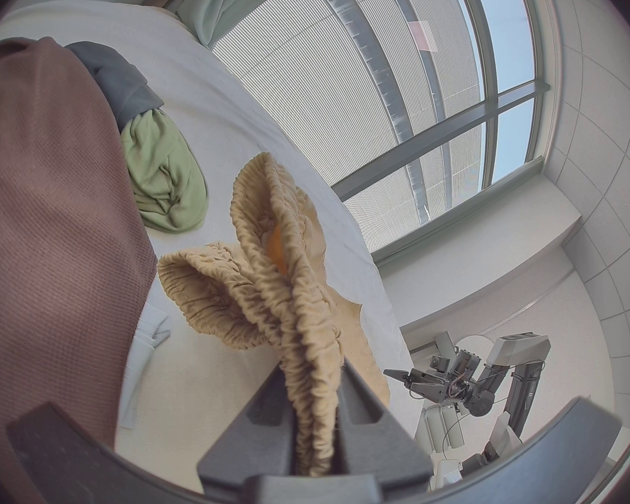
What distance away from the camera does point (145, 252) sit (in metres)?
0.119

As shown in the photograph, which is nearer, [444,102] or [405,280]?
[444,102]

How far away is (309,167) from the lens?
3.302ft

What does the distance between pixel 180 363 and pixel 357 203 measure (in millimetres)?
1658

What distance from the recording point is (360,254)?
1.013 m

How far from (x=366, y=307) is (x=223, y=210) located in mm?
541

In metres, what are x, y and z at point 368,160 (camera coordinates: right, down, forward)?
(0.426, -0.732, 1.422)

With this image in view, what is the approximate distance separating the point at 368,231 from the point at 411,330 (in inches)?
56.08

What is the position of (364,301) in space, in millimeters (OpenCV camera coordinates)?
(167, 166, 628)

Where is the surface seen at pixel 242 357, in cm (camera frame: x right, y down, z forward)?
(-7.0, 10.3, 16.6)

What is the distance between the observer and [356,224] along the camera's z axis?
162.3cm

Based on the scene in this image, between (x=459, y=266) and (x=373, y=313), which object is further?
(x=459, y=266)

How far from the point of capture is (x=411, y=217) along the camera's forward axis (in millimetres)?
1899

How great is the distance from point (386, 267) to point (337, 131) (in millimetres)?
1597

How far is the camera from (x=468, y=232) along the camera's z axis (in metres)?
1.797

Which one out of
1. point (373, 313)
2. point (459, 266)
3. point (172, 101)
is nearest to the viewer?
point (172, 101)

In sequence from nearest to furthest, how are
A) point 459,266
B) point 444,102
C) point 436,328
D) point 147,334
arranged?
point 147,334
point 444,102
point 459,266
point 436,328

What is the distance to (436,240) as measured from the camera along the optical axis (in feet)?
6.461

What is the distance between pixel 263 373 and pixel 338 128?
1.377 metres

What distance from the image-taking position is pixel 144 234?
0.395ft

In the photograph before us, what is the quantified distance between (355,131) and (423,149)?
54.7cm

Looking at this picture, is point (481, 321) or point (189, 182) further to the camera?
point (481, 321)

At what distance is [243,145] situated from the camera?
37.5cm
